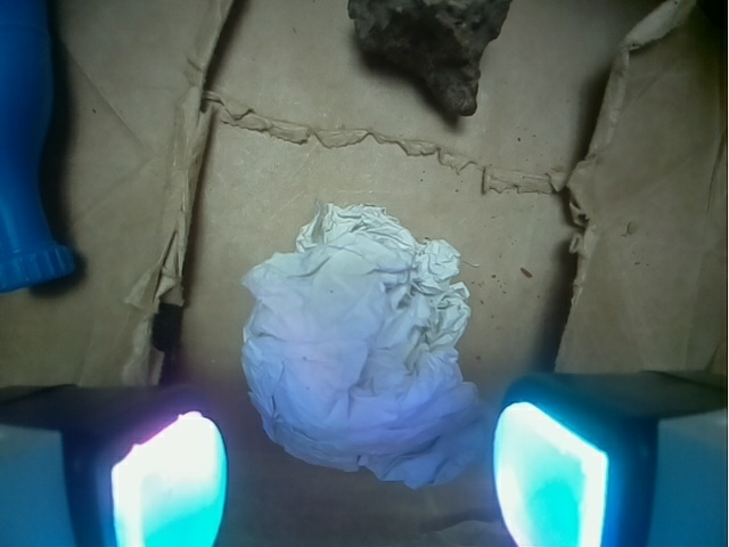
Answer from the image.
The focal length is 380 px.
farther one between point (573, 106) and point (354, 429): point (573, 106)
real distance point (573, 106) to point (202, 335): 124 millimetres
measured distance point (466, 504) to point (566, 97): 124 millimetres
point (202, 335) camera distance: 101 millimetres
